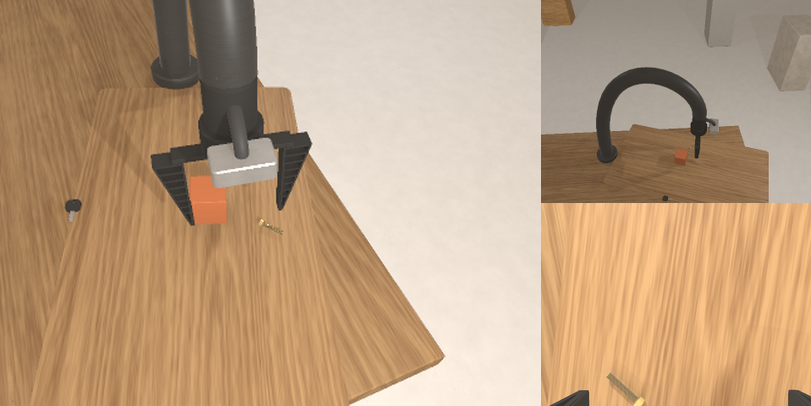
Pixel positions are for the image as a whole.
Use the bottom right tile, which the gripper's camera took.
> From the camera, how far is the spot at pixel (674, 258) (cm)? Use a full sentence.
Along the camera's viewing axis, the spot at pixel (674, 258) is 20 cm out.
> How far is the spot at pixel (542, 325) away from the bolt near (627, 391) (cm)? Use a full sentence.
From the spot at pixel (542, 325) to the bolt near (627, 391) it is 9 cm.
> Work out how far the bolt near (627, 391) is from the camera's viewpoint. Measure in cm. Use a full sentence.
In this image, the depth of the bolt near (627, 391) is roughly 20 cm.
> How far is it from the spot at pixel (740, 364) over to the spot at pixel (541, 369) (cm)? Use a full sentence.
The spot at pixel (541, 369) lies at a distance from the spot at pixel (740, 364) of about 16 cm.
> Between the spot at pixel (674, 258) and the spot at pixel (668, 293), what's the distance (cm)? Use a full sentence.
The spot at pixel (668, 293) lies at a distance from the spot at pixel (674, 258) of about 3 cm.
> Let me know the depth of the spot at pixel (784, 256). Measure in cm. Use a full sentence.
Along the camera's viewing axis, the spot at pixel (784, 256) is 20 cm out.
